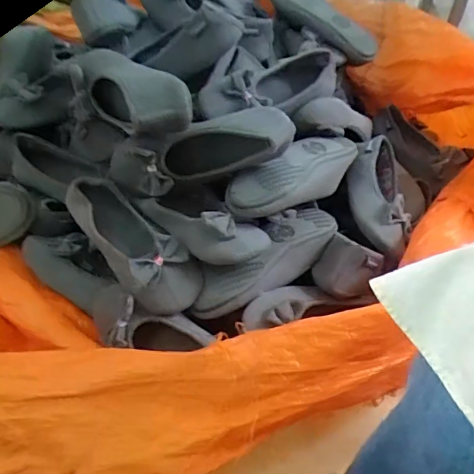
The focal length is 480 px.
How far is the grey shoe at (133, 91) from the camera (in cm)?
64.1
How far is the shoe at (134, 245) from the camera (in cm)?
64.4
